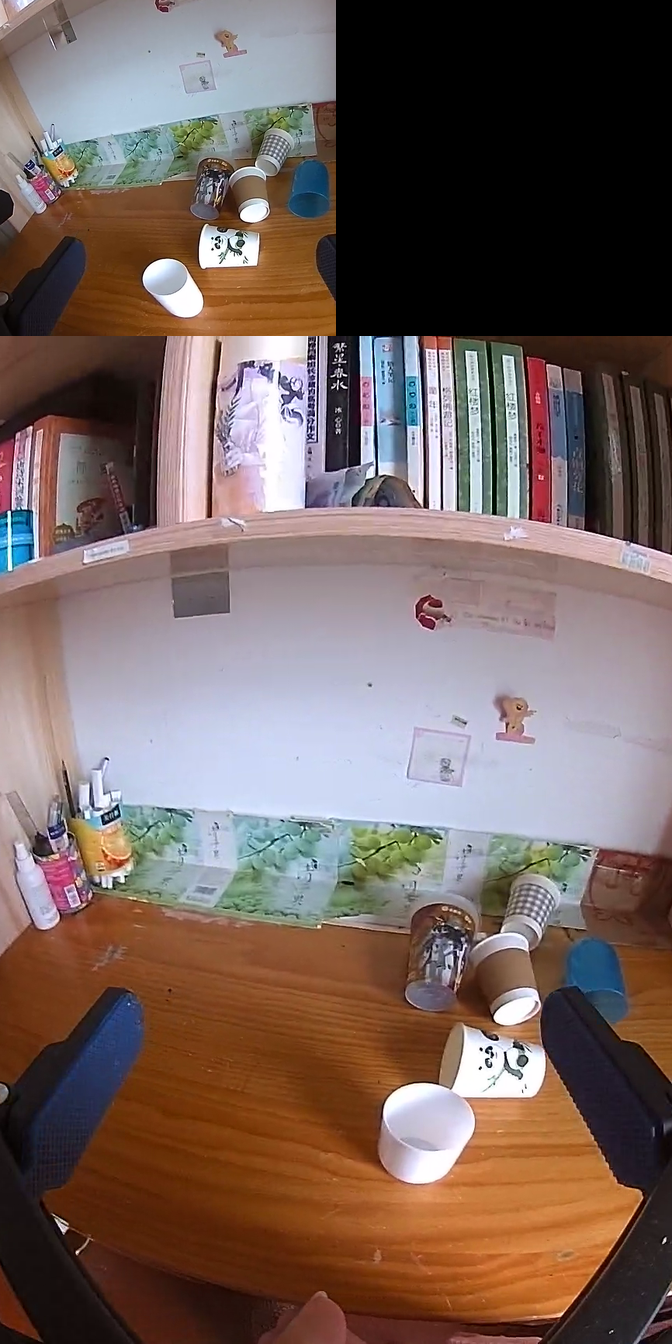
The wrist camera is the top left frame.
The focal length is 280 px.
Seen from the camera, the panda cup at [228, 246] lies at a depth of 39.0 centimeters.
